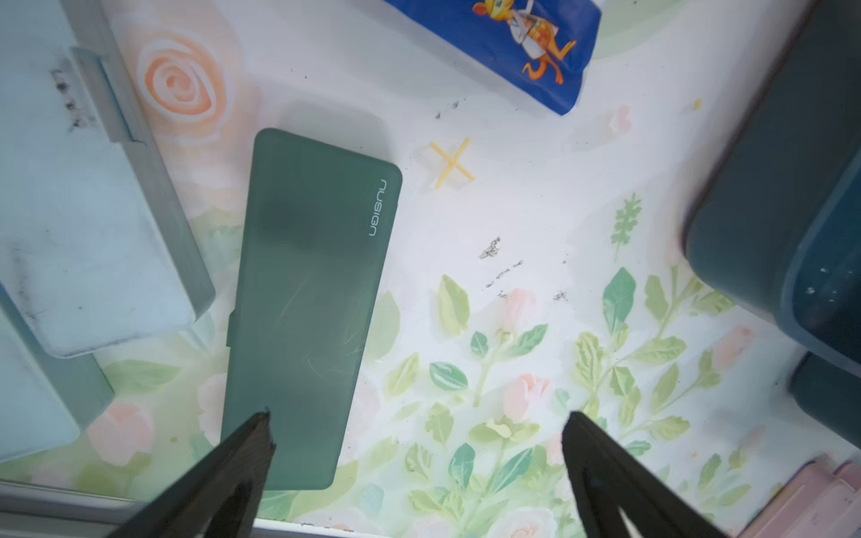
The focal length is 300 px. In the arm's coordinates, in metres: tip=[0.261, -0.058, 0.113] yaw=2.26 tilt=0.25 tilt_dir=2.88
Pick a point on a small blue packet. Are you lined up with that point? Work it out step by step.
Small blue packet: pixel (530, 40)
Spot straight below the gripper: (388, 293)
Gap right in the image ≈ 0.072 m
Gap up in the image ≈ 0.126 m
Image right, in the arm's axes = (cos(yaw), sin(yaw)) = (cos(2.26), sin(2.26)) = (-0.636, 0.772)
Image up, in the arm's axes = (-sin(yaw), cos(yaw)) = (-0.772, -0.636)
Move = gap right * image right + gap up * image up = 0.072 * (-0.636, 0.772) + 0.126 * (-0.772, -0.636) = (-0.143, -0.025) m
New position = tip + move = (0.261, -0.058) + (-0.143, -0.025) = (0.118, -0.083) m
Distance to move = sqrt((-0.143)^2 + (-0.025)^2) = 0.145 m
Lined up (within 0.02 m)? 0.145 >= 0.02, so no
